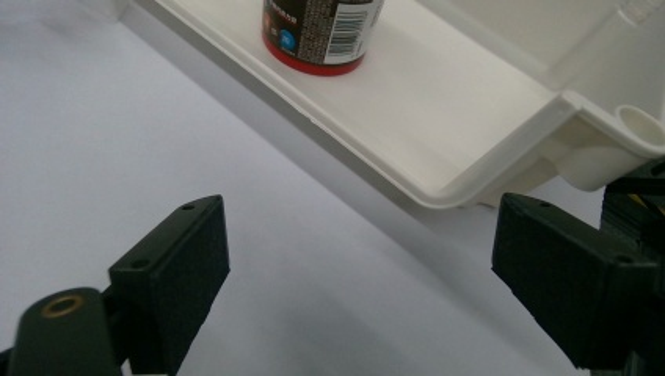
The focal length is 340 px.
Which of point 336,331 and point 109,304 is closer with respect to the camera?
point 109,304

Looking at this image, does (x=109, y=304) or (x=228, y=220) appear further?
(x=228, y=220)

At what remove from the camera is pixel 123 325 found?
61 millimetres

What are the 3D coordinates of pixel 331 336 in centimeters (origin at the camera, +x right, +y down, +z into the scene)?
(0.0, 5.6, 12.9)

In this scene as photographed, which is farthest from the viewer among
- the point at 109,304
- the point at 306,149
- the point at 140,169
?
the point at 306,149

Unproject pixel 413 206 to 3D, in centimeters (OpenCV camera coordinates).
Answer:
(4.0, 0.9, 16.9)

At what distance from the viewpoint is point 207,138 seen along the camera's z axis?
161 mm

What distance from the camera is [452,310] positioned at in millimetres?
146

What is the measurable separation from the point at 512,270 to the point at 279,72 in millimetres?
155

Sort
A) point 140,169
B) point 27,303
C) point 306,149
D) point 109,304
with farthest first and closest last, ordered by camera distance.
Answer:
point 306,149 > point 140,169 > point 27,303 > point 109,304

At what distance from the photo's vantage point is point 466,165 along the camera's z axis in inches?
7.47

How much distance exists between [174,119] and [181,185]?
0.037 meters

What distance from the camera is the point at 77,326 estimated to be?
54 mm

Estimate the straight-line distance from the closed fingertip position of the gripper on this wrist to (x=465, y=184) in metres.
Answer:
0.046

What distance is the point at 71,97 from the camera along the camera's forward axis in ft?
0.506

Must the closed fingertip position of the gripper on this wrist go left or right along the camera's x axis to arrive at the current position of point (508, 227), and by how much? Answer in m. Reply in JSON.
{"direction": "right", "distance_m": 0.038}

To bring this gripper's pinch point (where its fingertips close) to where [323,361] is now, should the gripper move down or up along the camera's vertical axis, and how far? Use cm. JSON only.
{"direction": "down", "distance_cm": 5.7}

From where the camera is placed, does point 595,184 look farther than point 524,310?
No

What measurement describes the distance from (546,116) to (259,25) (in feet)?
0.565

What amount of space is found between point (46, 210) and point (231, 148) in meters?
0.074

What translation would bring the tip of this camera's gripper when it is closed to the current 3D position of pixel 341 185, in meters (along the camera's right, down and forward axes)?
(-0.004, -0.008, 0.053)

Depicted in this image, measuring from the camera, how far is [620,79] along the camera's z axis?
18.2 cm

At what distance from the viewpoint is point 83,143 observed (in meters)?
0.145

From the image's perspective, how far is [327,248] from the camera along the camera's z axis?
0.481ft

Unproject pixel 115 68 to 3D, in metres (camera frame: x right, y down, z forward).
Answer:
(-0.108, -0.060, 0.169)

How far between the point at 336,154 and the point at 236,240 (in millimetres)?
66

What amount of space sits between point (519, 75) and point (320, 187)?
19.0cm
